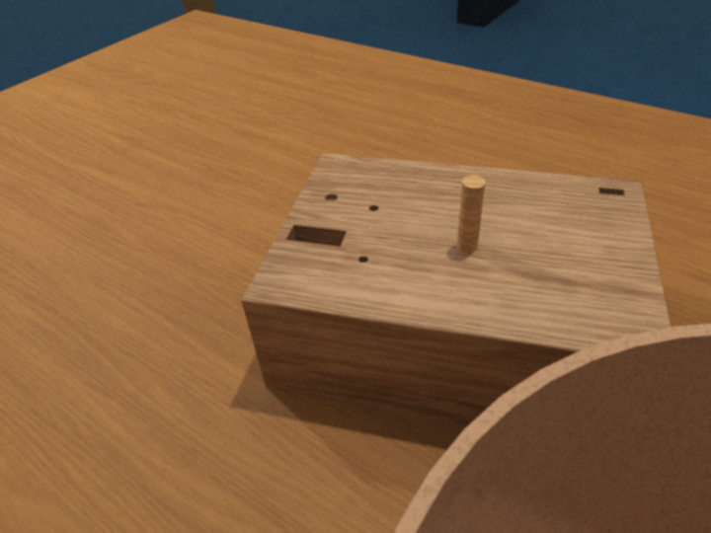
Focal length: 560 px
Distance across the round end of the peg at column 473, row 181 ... 10 millimeters
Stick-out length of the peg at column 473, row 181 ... 37 millimeters
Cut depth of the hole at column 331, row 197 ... 3 millimeters
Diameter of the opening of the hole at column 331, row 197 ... 7 millimeters
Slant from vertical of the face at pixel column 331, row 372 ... 0 degrees
